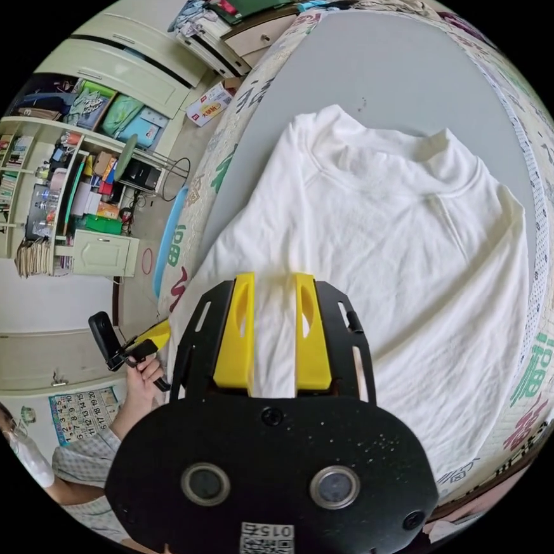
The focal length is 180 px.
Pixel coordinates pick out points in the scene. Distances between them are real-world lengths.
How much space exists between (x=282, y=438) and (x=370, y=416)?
0.029m

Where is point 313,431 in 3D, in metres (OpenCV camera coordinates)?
(0.011, 0.045, 0.040)

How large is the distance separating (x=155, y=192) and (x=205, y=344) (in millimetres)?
2225

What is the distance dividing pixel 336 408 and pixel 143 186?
89.16 inches

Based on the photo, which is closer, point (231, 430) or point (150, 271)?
point (231, 430)

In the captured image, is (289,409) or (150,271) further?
(150,271)

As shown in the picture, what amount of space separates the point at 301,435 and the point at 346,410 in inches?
0.65

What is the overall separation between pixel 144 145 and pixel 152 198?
649mm

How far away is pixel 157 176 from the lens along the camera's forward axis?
1554mm

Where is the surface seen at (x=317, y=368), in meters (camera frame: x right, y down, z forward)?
(0.016, 0.036, 0.064)

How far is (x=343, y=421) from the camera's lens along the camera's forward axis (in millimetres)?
42

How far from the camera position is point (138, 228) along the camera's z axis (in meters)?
1.819

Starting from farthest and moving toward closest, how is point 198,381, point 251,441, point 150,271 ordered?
1. point 150,271
2. point 198,381
3. point 251,441

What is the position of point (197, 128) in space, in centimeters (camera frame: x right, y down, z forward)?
(-80.6, -152.1, 136.5)

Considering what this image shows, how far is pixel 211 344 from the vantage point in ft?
0.238

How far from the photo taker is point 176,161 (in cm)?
148.7

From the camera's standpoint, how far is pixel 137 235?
1.824 m

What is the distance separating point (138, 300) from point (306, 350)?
90.92 inches

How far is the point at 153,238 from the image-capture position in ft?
5.203

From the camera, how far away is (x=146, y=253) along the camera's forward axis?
1.651 metres

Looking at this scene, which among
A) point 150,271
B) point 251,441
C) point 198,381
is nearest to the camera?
point 251,441

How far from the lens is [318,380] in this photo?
0.060 metres
